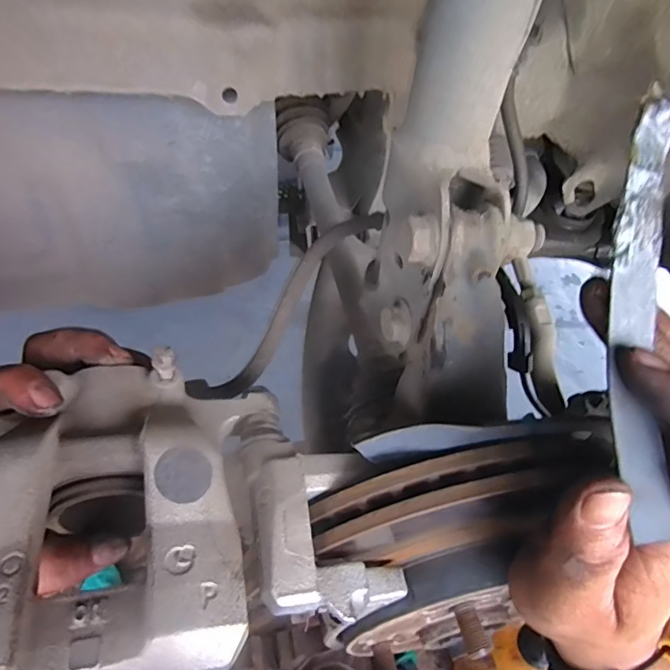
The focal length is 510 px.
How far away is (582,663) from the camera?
20.4 centimetres

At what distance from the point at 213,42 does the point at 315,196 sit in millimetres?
185

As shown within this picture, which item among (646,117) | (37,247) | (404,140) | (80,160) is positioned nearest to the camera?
(646,117)

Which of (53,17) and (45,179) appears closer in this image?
(53,17)

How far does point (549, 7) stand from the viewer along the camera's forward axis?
0.353m

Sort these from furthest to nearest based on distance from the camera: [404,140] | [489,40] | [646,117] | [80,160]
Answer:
1. [80,160]
2. [404,140]
3. [489,40]
4. [646,117]

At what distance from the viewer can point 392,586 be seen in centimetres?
23.2

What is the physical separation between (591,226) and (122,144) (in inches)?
18.84

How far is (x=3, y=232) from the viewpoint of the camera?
40.4 centimetres

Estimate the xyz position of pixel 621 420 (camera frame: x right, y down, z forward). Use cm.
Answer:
(9.5, 2.9, 16.2)

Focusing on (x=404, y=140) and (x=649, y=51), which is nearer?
(x=404, y=140)

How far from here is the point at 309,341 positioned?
512 millimetres

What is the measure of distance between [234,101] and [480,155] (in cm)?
15.9

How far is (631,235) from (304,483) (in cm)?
16.1

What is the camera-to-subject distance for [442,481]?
0.705 ft

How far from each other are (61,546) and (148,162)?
0.260 metres

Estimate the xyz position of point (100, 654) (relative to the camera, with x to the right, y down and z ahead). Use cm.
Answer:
(-7.8, 10.7, 16.5)

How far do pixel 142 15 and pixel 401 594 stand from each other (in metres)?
0.321

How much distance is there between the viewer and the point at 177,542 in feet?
0.628

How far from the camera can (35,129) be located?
0.339m

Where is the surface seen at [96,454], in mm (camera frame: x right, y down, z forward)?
(-97, 50, 210)

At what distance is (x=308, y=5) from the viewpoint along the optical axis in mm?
303

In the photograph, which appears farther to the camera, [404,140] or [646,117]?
[404,140]
